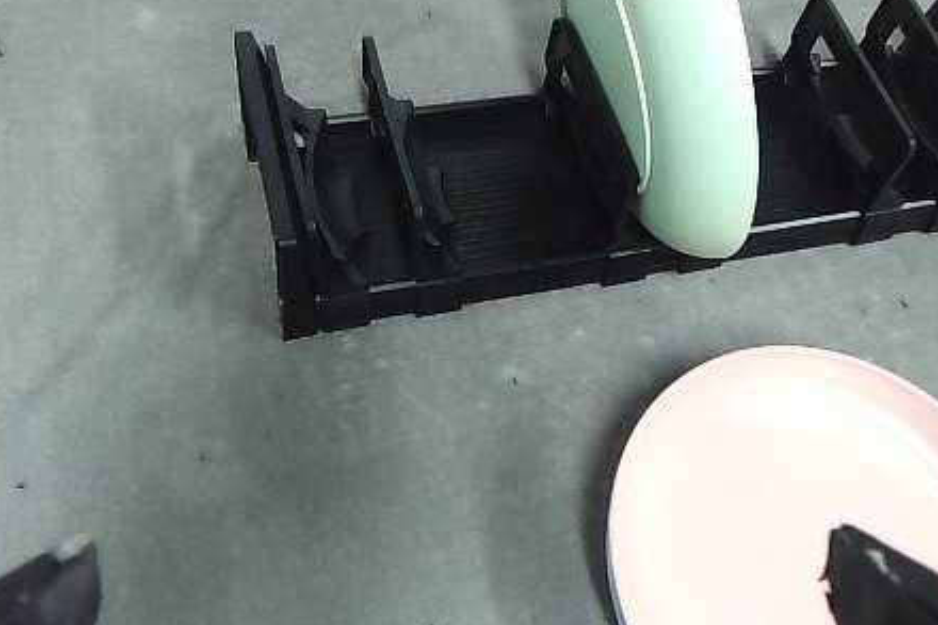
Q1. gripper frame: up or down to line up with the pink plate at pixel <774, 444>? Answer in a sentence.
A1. To aim directly at the pink plate at pixel <774, 444>, the end effector must shift, in its own frame, down.

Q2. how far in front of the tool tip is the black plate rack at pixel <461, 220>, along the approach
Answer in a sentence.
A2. I'd say 374 millimeters.

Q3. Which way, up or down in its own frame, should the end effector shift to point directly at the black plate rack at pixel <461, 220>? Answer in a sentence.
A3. To aim directly at the black plate rack at pixel <461, 220>, the end effector must shift, in its own frame, down.

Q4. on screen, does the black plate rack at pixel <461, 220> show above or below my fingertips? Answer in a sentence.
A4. The black plate rack at pixel <461, 220> appears above the fingertips in the photo.

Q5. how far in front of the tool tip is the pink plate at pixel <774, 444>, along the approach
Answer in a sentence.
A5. I'd say 294 millimeters.

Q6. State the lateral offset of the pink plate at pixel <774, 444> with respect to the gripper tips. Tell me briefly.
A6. 141 millimeters right, more or less.

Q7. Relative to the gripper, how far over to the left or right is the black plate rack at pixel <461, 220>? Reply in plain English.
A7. Roughly 4 millimeters left for the black plate rack at pixel <461, 220>.

